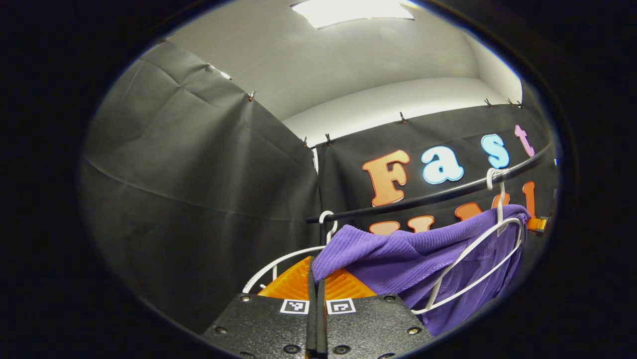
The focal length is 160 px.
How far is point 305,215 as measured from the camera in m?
0.796

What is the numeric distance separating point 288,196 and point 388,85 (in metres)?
2.248

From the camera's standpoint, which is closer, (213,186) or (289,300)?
(289,300)

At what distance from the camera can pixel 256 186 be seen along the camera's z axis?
0.556m

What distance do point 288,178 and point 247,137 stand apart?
30.3 centimetres

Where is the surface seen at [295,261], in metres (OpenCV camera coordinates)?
(-0.089, 0.366, 0.568)

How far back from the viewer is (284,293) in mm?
71

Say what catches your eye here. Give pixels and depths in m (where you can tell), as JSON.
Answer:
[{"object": "purple garment", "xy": [398, 252]}, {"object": "white hanger", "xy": [477, 259]}, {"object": "black rail", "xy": [438, 194], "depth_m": 0.177}]

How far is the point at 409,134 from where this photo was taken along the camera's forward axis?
2.572 ft

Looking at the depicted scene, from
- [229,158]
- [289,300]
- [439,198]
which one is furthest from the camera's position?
[229,158]

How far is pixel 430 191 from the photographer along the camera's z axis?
24.56 inches

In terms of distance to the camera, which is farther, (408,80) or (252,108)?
(408,80)

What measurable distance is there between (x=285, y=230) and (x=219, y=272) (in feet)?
1.145

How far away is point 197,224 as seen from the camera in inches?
12.45

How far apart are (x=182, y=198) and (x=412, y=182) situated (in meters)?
0.921

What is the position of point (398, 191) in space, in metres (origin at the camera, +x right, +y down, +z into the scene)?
(0.414, 0.059, 0.732)

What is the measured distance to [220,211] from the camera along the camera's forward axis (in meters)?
0.394

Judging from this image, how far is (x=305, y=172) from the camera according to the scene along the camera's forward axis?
37.10 inches
